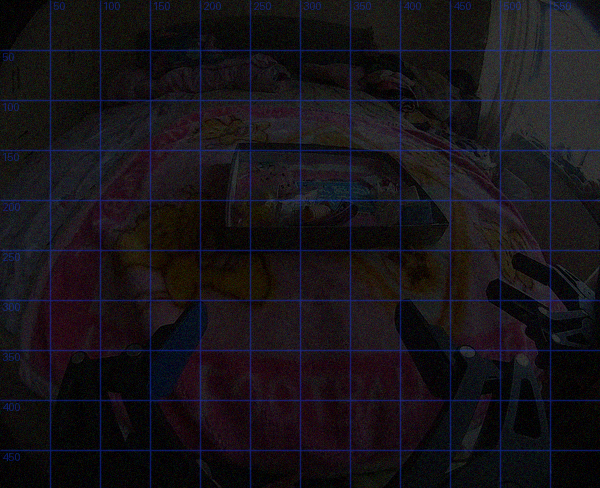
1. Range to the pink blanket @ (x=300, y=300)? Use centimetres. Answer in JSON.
{"value_cm": 22.7}
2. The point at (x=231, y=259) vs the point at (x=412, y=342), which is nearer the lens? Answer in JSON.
{"value": "point at (x=412, y=342)"}
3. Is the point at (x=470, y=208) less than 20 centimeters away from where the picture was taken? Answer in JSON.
{"value": false}
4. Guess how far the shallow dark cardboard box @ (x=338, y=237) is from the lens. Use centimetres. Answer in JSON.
{"value_cm": 25.7}
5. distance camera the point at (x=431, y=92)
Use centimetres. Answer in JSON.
{"value_cm": 130.4}
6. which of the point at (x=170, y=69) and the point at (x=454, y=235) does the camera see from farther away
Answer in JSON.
{"value": "point at (x=170, y=69)"}
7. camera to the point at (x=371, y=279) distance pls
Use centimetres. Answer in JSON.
{"value_cm": 25.3}
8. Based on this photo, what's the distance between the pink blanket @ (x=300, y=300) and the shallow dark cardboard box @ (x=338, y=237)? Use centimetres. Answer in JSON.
{"value_cm": 8.2}
